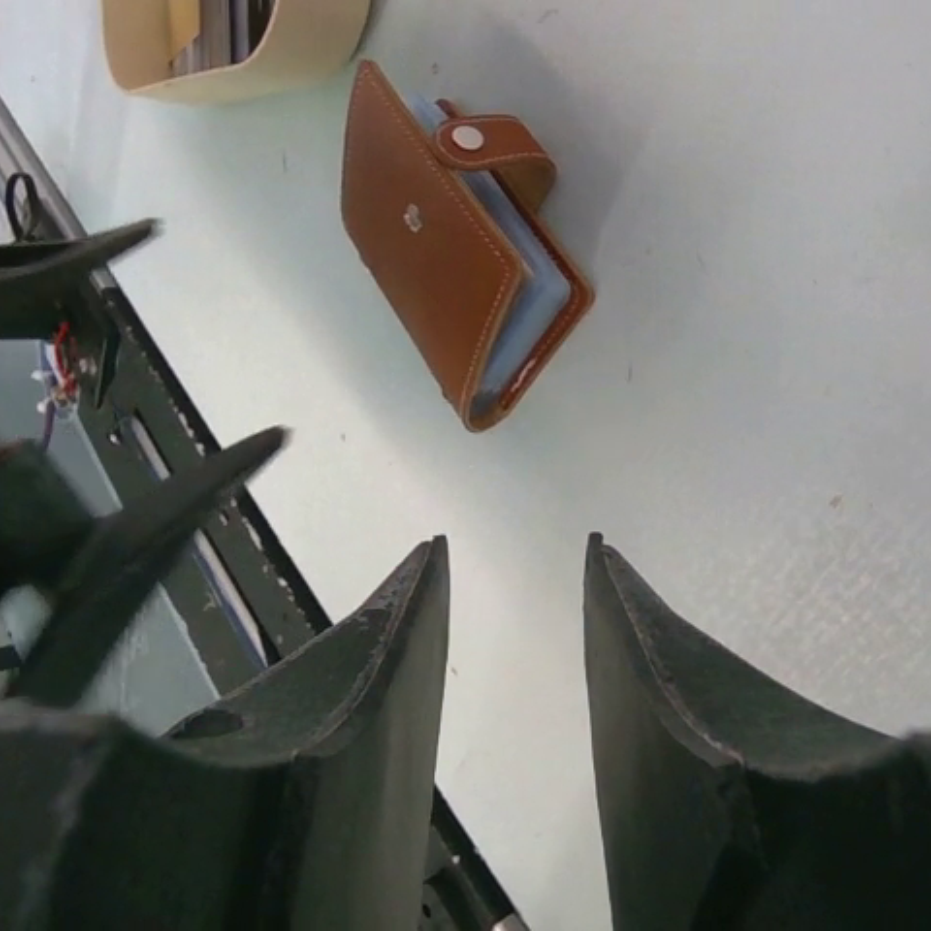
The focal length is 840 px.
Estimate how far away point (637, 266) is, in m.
0.255
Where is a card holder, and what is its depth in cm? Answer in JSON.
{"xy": [450, 173], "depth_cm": 25.2}
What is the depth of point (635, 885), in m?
0.088
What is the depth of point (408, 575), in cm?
12.6
